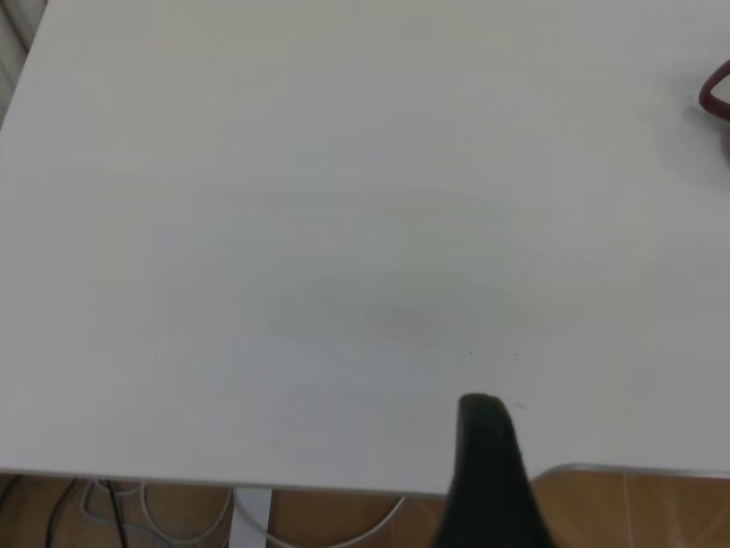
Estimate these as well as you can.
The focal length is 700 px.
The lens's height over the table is 0.464 m.
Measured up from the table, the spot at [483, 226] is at 0.000 m.
